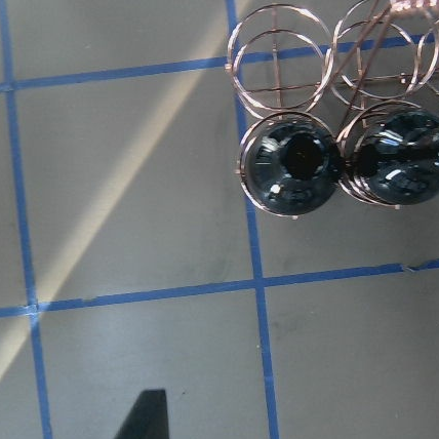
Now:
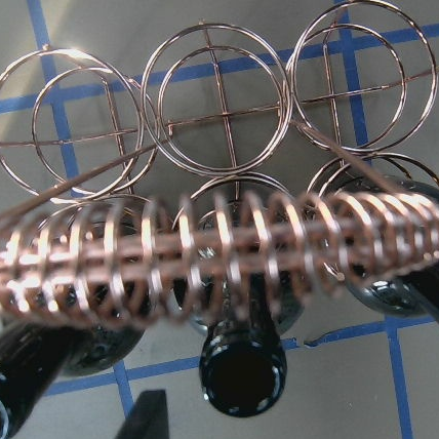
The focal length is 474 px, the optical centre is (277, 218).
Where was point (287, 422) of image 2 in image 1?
[390, 335]
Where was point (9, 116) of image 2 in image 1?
[200, 72]
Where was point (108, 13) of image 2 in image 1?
[281, 2]
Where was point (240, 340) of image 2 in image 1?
out of view
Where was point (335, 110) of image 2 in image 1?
out of view
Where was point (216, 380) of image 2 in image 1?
out of view
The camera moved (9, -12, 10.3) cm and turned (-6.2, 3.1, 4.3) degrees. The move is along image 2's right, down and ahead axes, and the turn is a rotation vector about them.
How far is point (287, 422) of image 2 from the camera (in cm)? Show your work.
Match in image 1: (390, 335)
Lens distortion: small
Corrected for the turn = (390, 335) rotated by (6.2, -3.1, -4.3) degrees = (368, 273)
Parallax in y = 273 - 422 = -149 px
Pixels from centre = 273 - 218 = 55 px
Depth = (focal length · move down - pixels from centre · move ahead) / parallax = (474 · (-12) - 55 · 10.3) / (-149) = (-5688 - 566.5) / (-149) = -6254.5 / (-149) = 42.0 cm
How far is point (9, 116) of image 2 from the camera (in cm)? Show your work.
Match in image 1: (200, 72)
Lens distortion: small
Corrected for the turn = (200, 72) rotated by (6.2, -3.1, -4.3) degrees = (156, 19)
Parallax in x = 156 - 9 = 147 px
Pixels from centre = 156 - 277 = -121 px
Depth = (focal length · move right - pixels from centre · move ahead) / parallax = (474 · 9 - (-121) · 10.3) / 147 = (4266 - (-1246.3)) / 147 = 5512.3 / 147 = 37.5 cm
